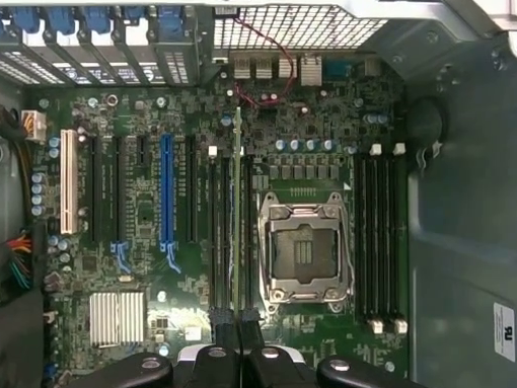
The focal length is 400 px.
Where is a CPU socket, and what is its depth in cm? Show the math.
Location: (304, 261)
Edges: (303, 203), (307, 302)
Apparent size = √((307 - 303)² + (302 - 203)²) = 99 px
Actual size ≈ 8.4 cm
Depth = focal length · actual size / apparent size = 400 · 8.4 / 99 = 33.9 cm
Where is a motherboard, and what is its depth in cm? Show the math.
Location: (190, 201)
Edges: (47, 225), (405, 215)
Apparent size = √((405 - 47)² + (225 - 215)²) = 358 px
Actual size ≈ 30.7 cm
Depth = focal length · actual size / apparent size = 400 · 30.7 / 358 = 34.3 cm
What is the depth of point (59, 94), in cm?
34.3
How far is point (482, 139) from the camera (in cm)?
24.9
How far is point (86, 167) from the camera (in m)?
0.341
